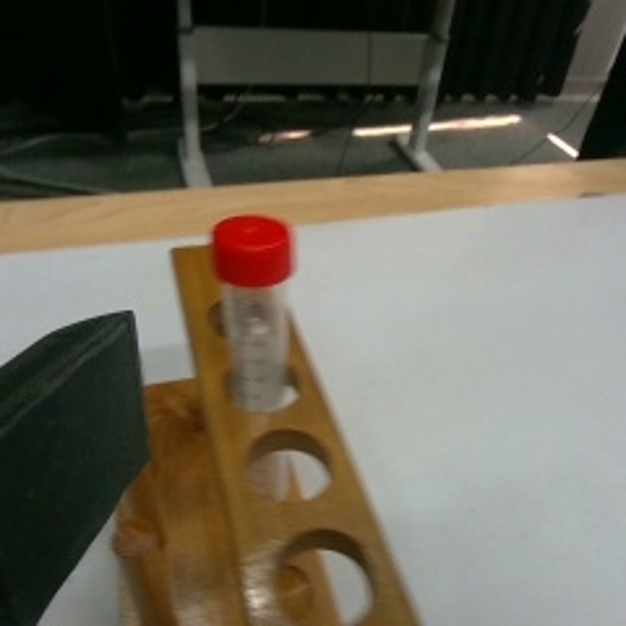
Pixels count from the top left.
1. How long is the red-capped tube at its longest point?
About 6 cm.
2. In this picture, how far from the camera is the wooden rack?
About 13 cm.
